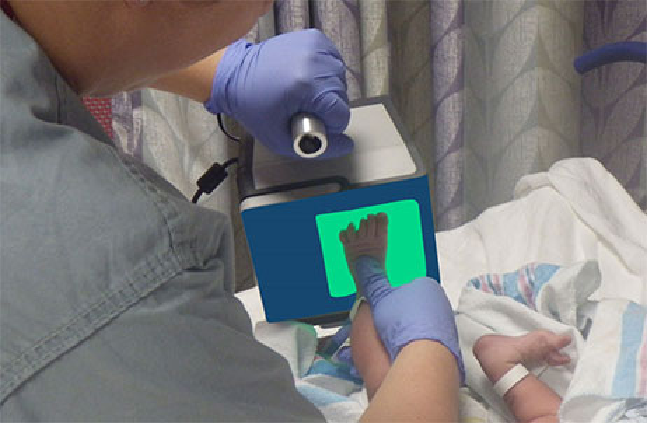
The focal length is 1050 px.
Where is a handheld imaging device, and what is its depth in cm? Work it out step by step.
Position in the image: (327, 209)
Edges: (262, 301), (405, 136)
Apparent span = sqrt((405 - 262)^2 + (301 - 136)^2) = 218 px
Physical span ≈ 18.3 cm
Distance from the camera = focal length * physical span / apparent span = 1050 * 18.3 / 218 = 88.1 cm
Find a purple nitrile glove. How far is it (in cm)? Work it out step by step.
Position in the image: (284, 88)
Edges: (216, 73), (348, 104)
Apparent span = sqrt((348 - 216)^2 + (104 - 73)^2) = 136 px
Physical span ≈ 11.4 cm
Distance from the camera = focal length * physical span / apparent span = 1050 * 11.4 / 136 = 88.0 cm
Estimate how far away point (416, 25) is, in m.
1.203
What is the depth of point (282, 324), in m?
0.921
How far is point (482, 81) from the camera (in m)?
1.209
